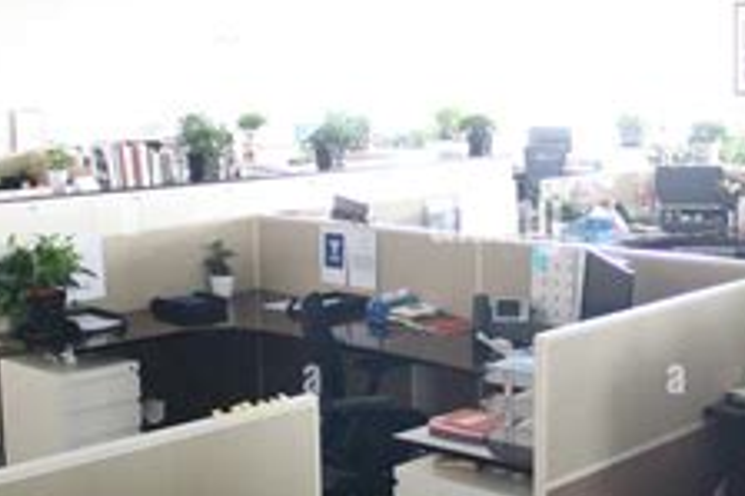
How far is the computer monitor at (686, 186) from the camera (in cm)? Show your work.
Opposite edges: (653, 186), (726, 186)
Actual size: about 41.8 cm
Apparent size = 726 - 653 = 73 px
Focal length: about 1350 px
Distance = focal length * actual size / apparent size = 1350 * 41.8 / 73 = 773.0 cm
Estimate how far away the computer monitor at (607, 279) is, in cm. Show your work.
Opposite edges: (599, 249), (599, 316)
Actual size: about 23.4 cm
Apparent size = 316 - 249 = 67 px
Distance = focal length * actual size / apparent size = 1350 * 23.4 / 67 = 471.5 cm
